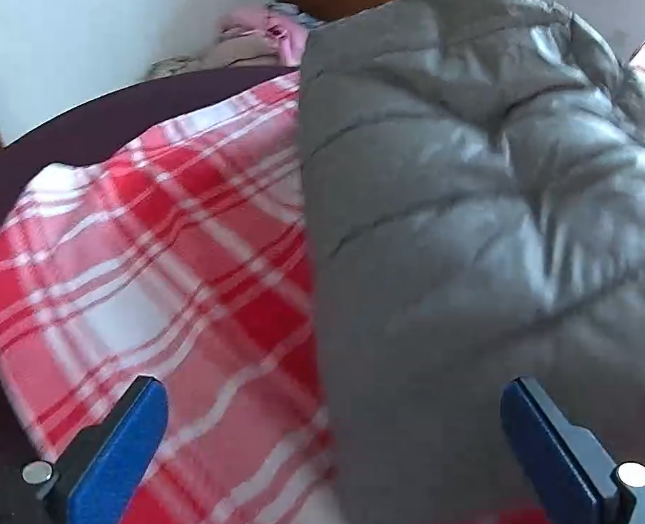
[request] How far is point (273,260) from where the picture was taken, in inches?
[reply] 10
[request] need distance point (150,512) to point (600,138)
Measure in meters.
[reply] 0.26
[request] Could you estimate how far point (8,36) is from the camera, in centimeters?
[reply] 90
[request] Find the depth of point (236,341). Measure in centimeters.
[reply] 22
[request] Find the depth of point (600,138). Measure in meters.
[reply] 0.17
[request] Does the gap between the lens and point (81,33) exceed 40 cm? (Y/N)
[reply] Y
